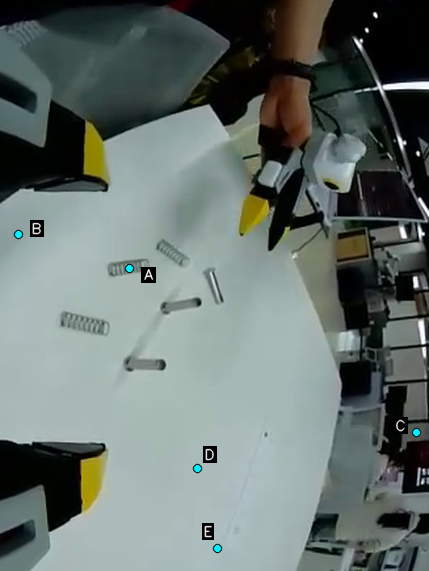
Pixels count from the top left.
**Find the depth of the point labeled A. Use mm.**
about 322 millimeters

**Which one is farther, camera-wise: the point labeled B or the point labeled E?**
the point labeled E

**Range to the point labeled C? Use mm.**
about 3708 millimeters

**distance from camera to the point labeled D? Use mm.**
about 344 millimeters

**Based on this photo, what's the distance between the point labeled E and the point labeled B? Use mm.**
about 556 millimeters

